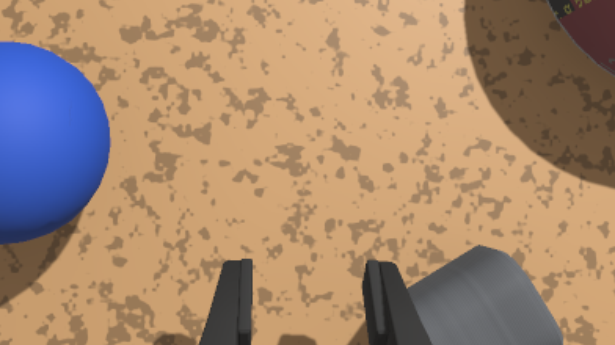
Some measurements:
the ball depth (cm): 11.9
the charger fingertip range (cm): 3.5
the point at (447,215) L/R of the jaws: right
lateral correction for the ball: left
